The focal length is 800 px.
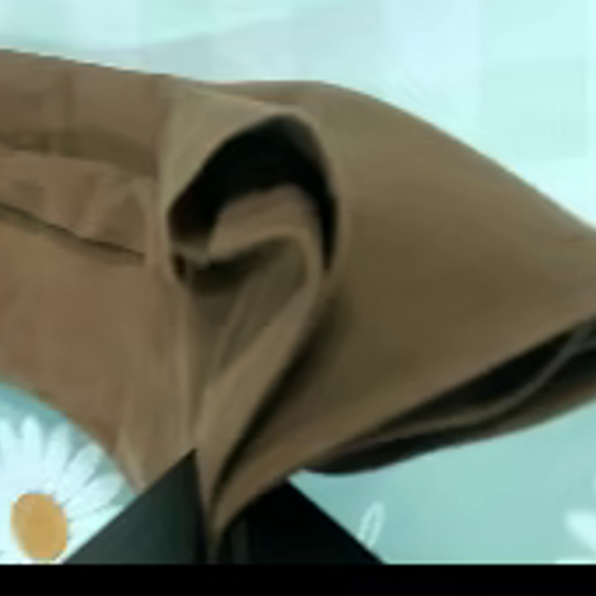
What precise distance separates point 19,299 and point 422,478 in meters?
0.216

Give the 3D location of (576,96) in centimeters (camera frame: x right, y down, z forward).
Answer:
(10.9, -7.9, 33.3)

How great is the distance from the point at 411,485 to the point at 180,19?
24.4 centimetres

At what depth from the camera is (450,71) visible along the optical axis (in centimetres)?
35.0

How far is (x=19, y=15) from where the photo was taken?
417mm

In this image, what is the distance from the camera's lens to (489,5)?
344mm

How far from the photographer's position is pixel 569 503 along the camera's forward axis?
33.5cm

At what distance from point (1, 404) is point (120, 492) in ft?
0.277

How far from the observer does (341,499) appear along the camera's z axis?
0.367m

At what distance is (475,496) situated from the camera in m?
0.347

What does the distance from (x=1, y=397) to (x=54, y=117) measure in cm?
15.2

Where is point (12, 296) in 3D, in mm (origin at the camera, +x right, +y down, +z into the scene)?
(-147, -1, 402)

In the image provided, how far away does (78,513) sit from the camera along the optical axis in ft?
1.340

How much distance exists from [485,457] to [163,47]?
242mm

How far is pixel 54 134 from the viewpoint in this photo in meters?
0.389

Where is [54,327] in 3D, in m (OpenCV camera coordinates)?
(-0.122, 0.015, 0.394)

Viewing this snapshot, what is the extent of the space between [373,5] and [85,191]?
0.156m

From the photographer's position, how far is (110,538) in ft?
0.444
